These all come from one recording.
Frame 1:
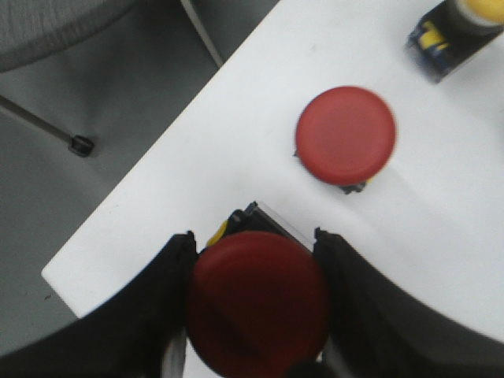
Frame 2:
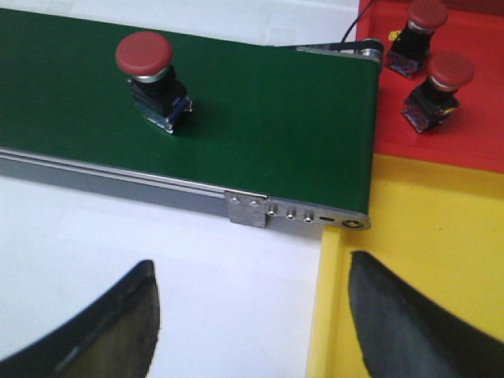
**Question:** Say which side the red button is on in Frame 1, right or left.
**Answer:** Right.

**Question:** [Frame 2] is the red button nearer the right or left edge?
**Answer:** Left.

